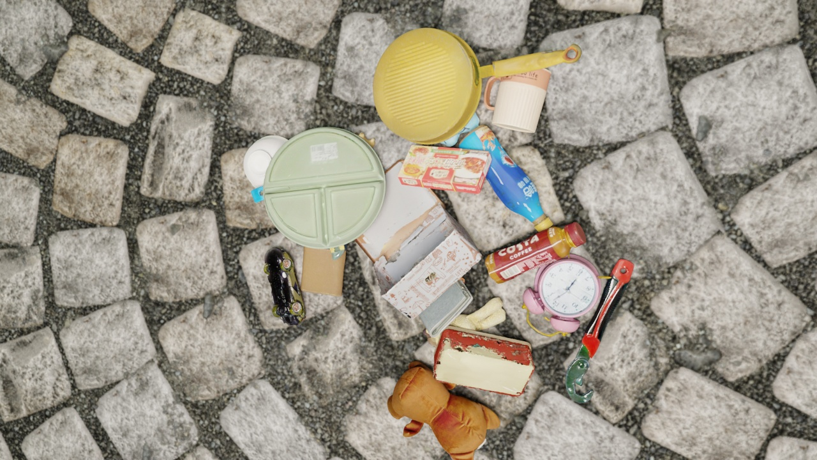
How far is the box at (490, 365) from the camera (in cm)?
103.6
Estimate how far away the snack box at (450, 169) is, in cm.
102.4
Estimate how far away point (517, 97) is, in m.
0.996
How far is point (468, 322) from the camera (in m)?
1.049
